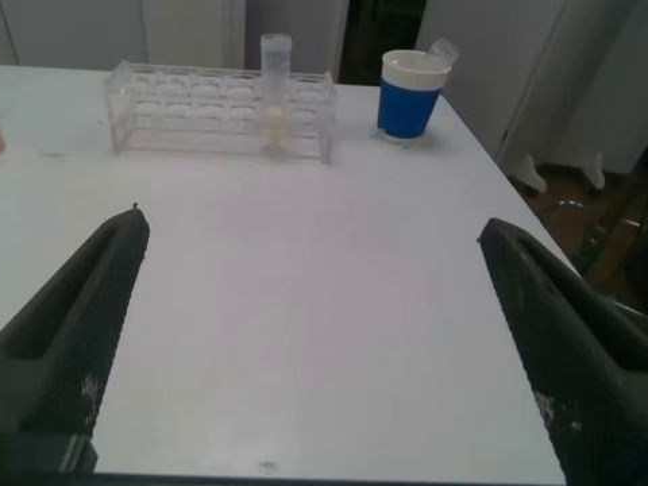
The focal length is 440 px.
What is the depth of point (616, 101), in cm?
171.4
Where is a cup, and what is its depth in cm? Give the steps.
Position in the image: (417, 69)
Edges: (411, 138), (417, 51)
Apparent span = sqrt((417 - 411)^2 + (138 - 51)^2) = 87 px
Physical span ≈ 10.0 cm
Distance = focal length * physical span / apparent span = 440 * 10.0 / 87 = 50.6 cm
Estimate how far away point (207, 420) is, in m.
0.26
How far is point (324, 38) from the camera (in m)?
1.17
